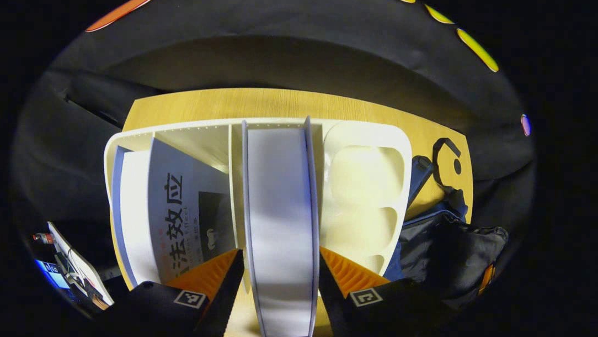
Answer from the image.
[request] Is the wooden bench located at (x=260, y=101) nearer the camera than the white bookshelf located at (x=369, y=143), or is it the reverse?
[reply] white bookshelf
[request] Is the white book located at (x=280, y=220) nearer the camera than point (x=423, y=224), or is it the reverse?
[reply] white book located at (x=280, y=220)
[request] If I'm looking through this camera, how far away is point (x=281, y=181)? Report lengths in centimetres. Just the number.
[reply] 10.3
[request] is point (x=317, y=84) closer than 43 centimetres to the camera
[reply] yes
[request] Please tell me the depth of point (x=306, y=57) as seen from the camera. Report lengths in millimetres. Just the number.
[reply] 236
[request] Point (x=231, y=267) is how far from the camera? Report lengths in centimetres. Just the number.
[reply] 9.6
